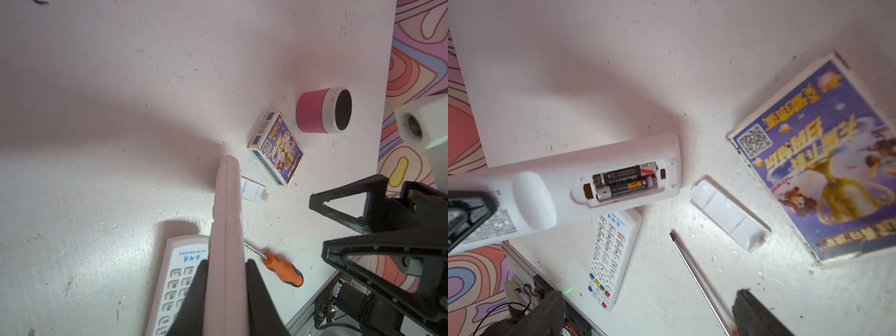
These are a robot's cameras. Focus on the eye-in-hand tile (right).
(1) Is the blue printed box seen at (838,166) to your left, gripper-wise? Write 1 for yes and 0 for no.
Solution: 0
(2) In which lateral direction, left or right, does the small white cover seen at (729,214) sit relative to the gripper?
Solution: right
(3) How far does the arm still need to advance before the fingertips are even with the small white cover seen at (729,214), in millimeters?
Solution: 71 mm
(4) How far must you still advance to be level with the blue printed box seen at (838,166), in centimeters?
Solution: 3.0 cm
